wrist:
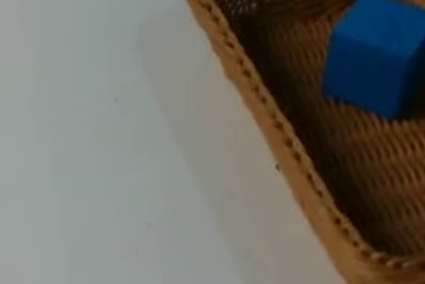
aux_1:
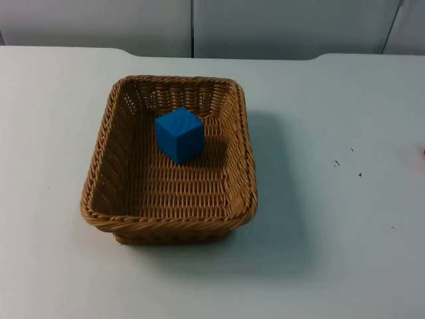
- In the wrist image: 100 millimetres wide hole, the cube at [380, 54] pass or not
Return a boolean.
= True
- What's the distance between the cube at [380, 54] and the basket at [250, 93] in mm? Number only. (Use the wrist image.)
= 90
